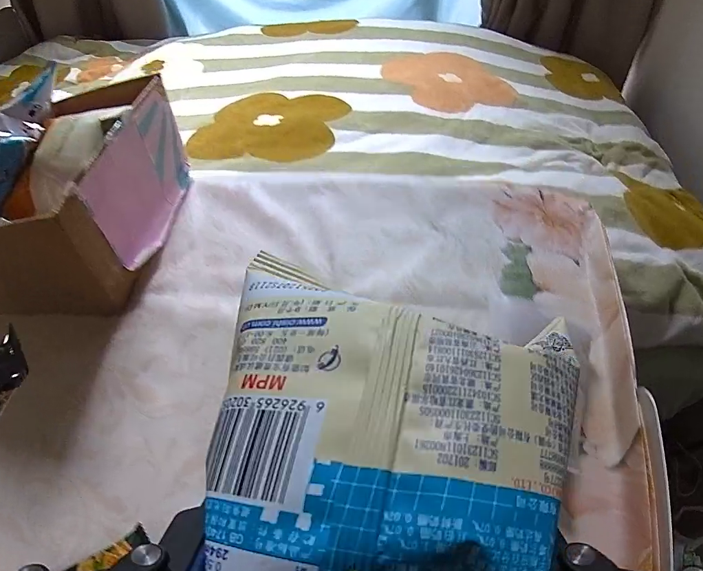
<question>Give the 3D distance separating the spot at x=199, y=186 and the spot at x=369, y=430.</question>
<answer>around 33.3 centimeters</answer>
<question>Between the spot at x=560, y=155 and the spot at x=105, y=301, which is further from where the shot was taken?</question>
<answer>the spot at x=560, y=155</answer>
<question>Camera-to-spot at x=252, y=243 range?</question>
<answer>around 31.2 centimeters</answer>
